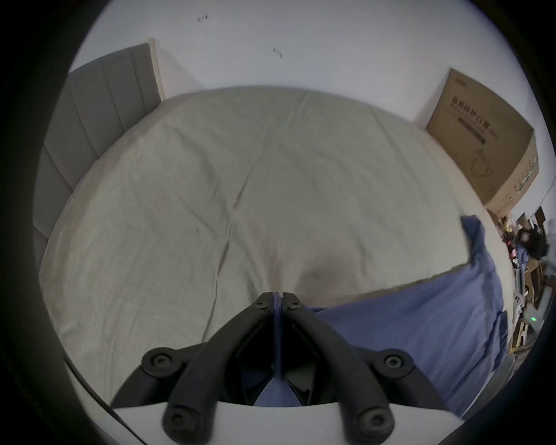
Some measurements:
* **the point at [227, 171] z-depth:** 222mm.
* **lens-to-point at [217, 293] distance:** 138mm.
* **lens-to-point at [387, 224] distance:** 194mm.
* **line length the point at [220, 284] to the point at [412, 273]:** 226mm.
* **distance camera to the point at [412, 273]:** 158mm.
